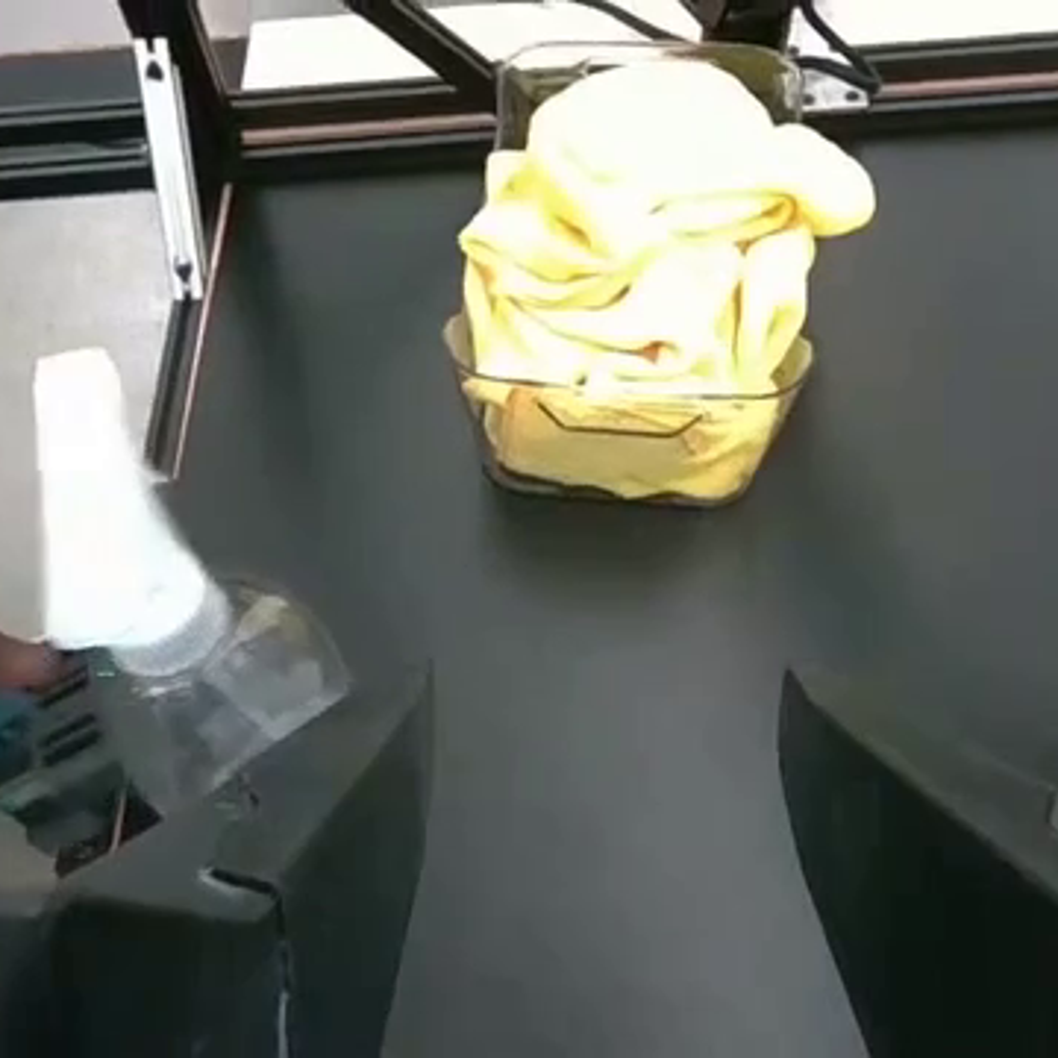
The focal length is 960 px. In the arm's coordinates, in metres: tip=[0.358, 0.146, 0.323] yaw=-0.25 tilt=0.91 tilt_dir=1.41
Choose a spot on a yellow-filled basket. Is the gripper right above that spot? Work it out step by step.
Yellow-filled basket: pixel (642, 412)
Spot straight below the gripper: (643, 997)
Offset right in the picture ≈ 0.014 m
Offset up in the picture ≈ 0.225 m
Picture right, in the arm's axes = (cos(yaw), sin(yaw)) = (cos(-0.25), sin(-0.25)) = (0.969, -0.247)
Picture up, in the arm's axes = (-sin(yaw), cos(yaw)) = (0.247, 0.969)
Move = offset right · picture right + offset up · picture up = 0.014 · (0.969, -0.247) + 0.225 · (0.247, 0.969) = (0.069, 0.215) m
Goal = tip + move = (0.358, 0.146) + (0.069, 0.215) = (0.427, 0.361) m
Distance to move = √(0.069² + 0.215²) = 0.226 m
Lined up (within 0.02 m)? 0.226 ≥ 0.02, so no
